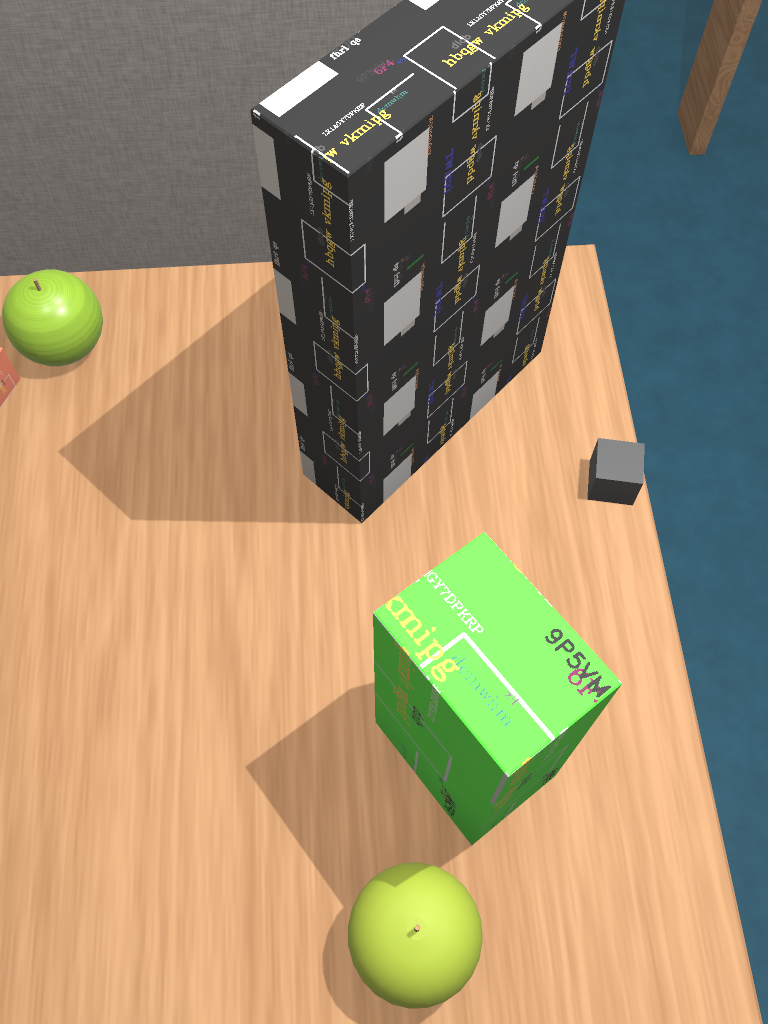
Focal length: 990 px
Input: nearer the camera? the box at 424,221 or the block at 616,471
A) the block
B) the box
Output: B
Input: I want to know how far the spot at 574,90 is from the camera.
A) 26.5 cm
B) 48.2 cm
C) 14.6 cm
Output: B
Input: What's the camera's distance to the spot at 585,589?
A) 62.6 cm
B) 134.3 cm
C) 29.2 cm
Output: A
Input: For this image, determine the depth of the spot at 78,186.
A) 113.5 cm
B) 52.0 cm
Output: A
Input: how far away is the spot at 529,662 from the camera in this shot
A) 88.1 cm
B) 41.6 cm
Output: B
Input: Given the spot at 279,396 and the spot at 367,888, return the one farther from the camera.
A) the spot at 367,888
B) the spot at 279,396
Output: B
